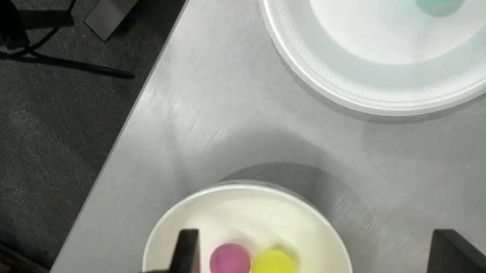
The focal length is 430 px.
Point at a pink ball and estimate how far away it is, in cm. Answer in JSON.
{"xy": [229, 258], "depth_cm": 40.0}
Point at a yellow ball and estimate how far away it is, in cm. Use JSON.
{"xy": [273, 268], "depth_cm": 39.3}
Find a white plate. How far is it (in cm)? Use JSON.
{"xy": [399, 53], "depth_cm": 34.3}
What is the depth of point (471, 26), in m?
0.327
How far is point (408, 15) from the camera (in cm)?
33.2
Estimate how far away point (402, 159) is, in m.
0.377
